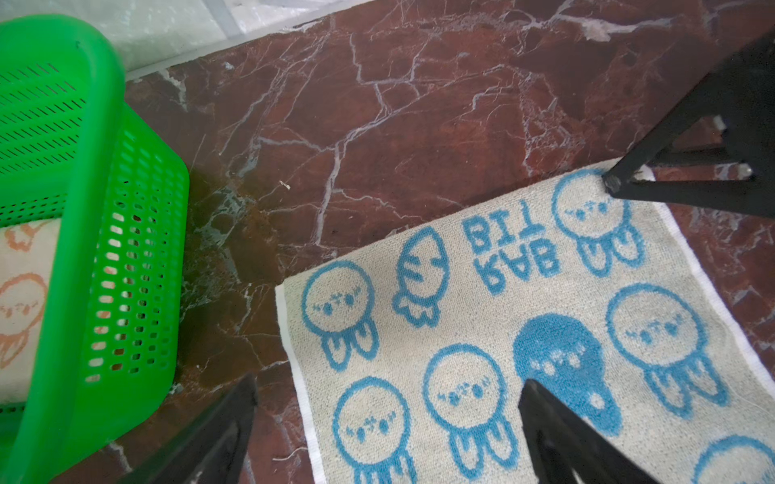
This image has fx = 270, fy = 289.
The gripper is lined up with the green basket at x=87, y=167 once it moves 5.5 inches to the left and 2.3 inches up.
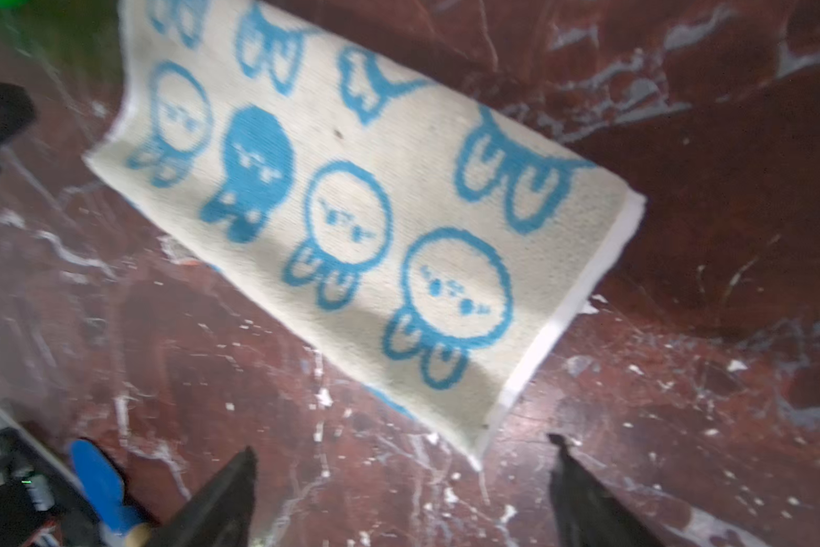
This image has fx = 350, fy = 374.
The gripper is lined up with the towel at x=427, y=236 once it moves 0.5 inches to the right and 1.3 inches up.
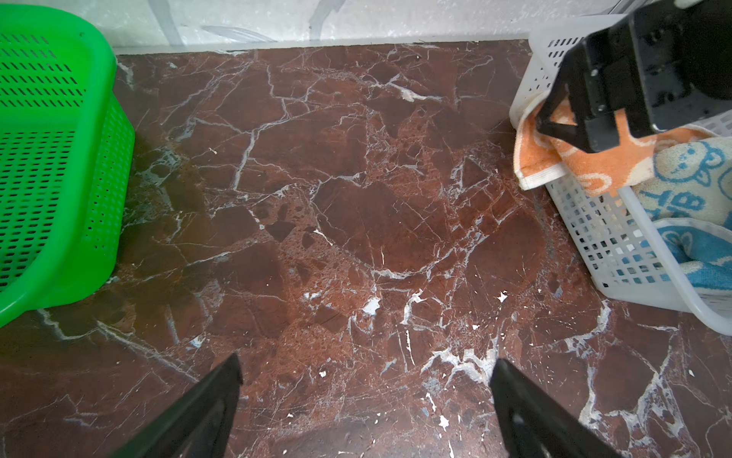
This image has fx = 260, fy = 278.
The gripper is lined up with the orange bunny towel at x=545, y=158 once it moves 7.9 inches to the right and 1.0 inches up.
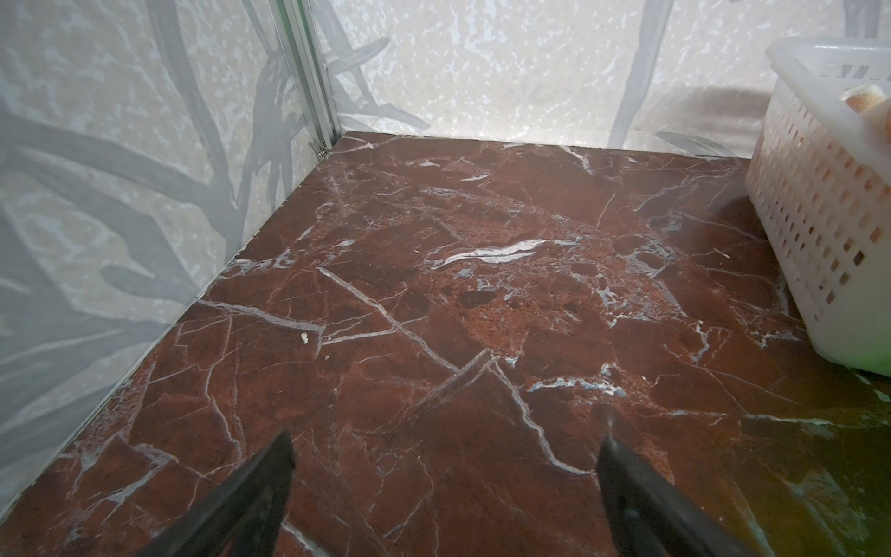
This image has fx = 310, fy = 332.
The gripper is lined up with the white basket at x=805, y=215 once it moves 9.5 inches to the right and 1.1 inches up.
